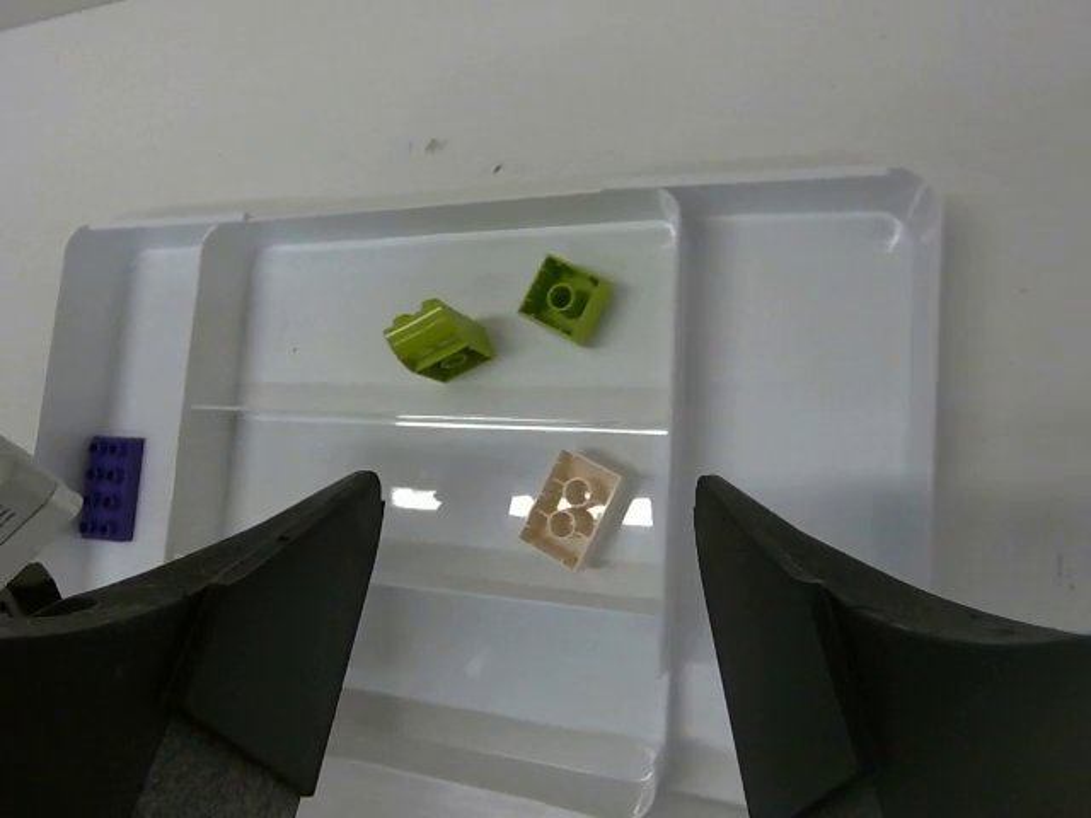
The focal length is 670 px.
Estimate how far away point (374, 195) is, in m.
0.377
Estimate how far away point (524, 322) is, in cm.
33.5
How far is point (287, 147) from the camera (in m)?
0.402
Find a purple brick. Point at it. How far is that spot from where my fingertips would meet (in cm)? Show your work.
Where the fingertips would meet: at (534, 490), depth ≈ 14.9 cm
Purple brick: at (111, 489), depth ≈ 39.8 cm
Ahead = object depth - fingertip depth = 39.8 - 14.9 = 24.9 cm
Right of the fingertips ≈ -26.4 cm
Down from the fingertips ≈ 3.2 cm
Distance = √(ahead² + right² + down²) = √(24.9² + (-26.4)² + 3.2²) = 36.4 cm
